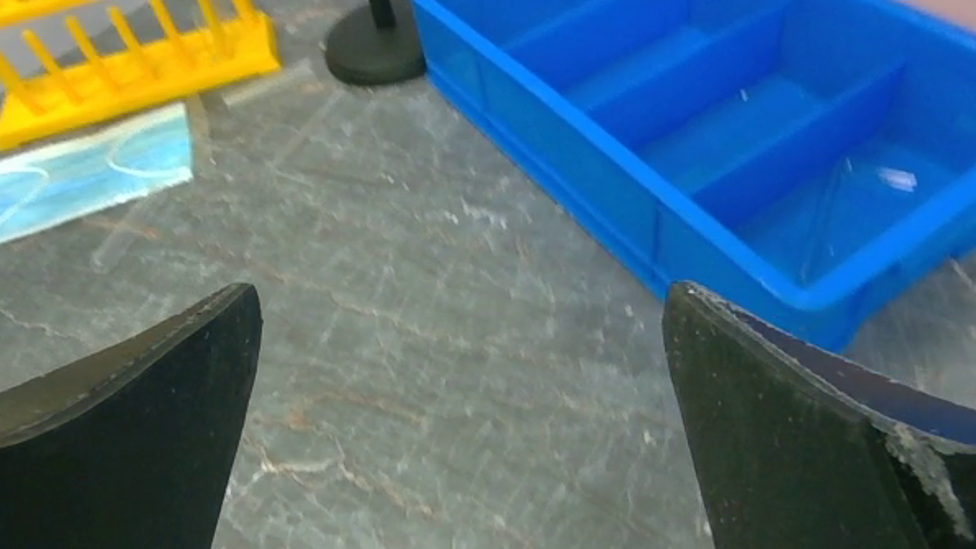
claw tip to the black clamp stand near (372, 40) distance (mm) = 449
